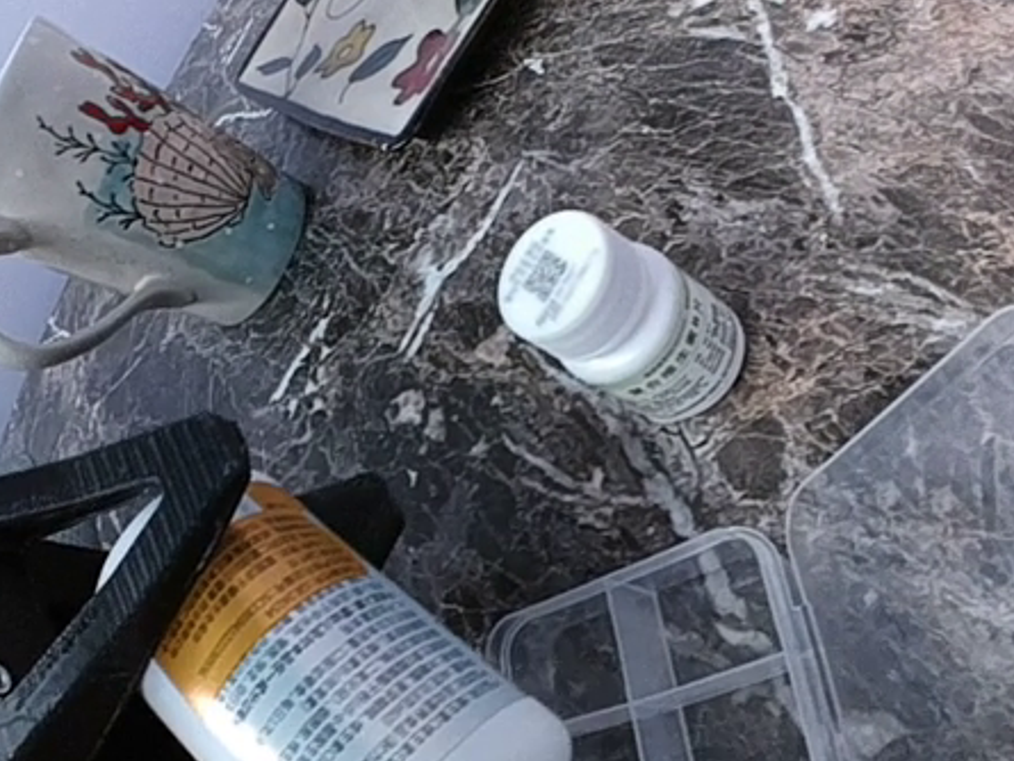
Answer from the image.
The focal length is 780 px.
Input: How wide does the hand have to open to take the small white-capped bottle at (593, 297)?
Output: about 2.8 centimetres
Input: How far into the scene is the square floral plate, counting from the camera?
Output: about 31.2 centimetres
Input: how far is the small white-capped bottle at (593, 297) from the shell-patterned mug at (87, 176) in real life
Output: about 20.4 centimetres
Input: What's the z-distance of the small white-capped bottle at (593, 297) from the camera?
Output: about 12.9 centimetres
